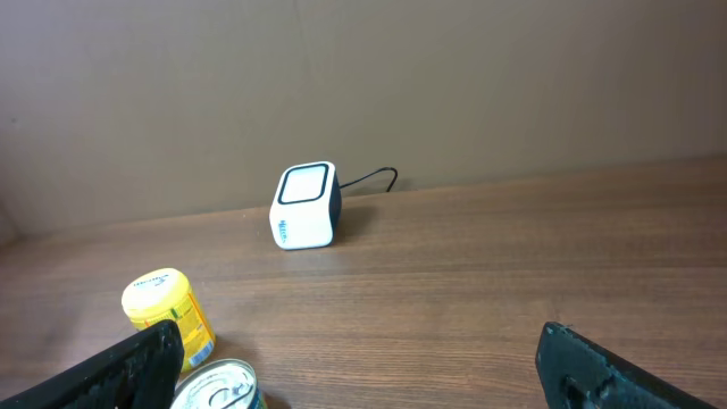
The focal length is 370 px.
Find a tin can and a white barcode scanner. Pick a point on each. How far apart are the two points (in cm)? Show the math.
Tin can: at (220, 385), depth ≈ 29.5 cm
White barcode scanner: at (307, 202), depth ≈ 52.0 cm
Offset in the image plane ≈ 15.2 cm
Depth offset = 52.0 - 29.5 = 22.5 cm
Total distance = √(offset in the image plane² + depth offset²) = √(15.2² + 22.5²) = 27.2 cm
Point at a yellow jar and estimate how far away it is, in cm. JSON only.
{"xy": [157, 299], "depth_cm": 32.9}
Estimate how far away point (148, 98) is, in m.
0.679
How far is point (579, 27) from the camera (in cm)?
49.9
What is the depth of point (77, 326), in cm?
47.6
